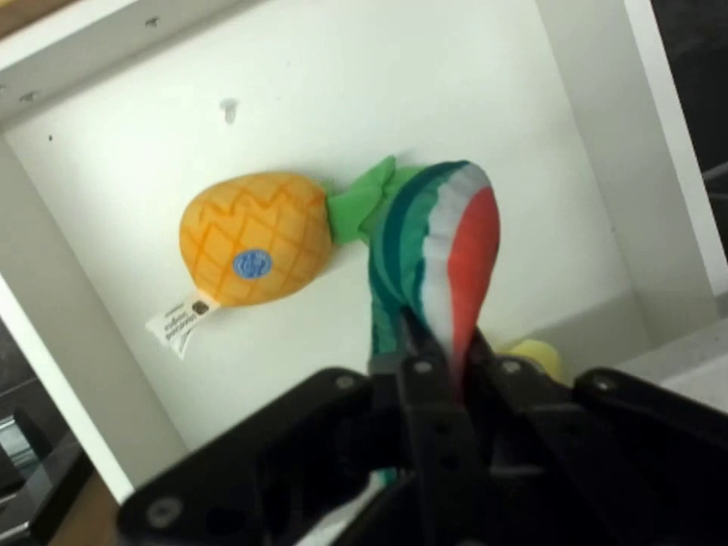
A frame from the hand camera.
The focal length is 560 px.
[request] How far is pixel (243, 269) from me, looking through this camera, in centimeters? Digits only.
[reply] 33.5
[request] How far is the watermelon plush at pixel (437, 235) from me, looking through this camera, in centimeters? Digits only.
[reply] 15.5
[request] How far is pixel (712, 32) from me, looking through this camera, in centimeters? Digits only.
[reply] 109.8
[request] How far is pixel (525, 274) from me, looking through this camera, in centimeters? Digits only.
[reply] 42.7
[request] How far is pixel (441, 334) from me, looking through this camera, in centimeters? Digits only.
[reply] 14.7
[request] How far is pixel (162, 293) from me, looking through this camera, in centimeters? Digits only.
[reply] 39.9
